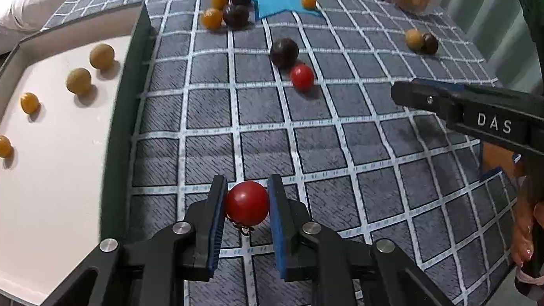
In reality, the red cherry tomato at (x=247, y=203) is 2.4 centimeters wide.
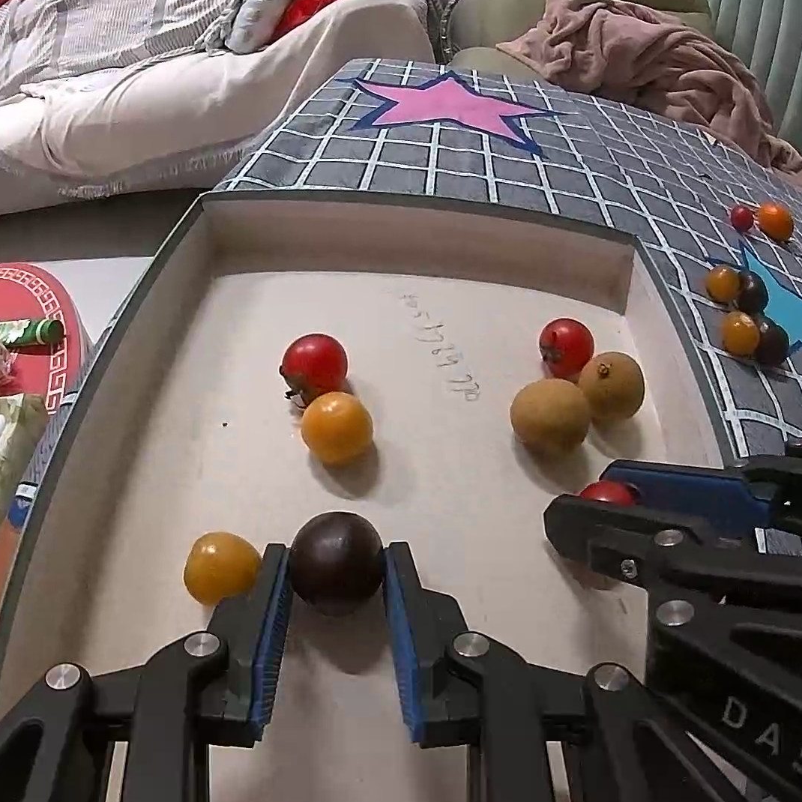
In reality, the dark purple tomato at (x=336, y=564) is 2.3 centimeters wide.
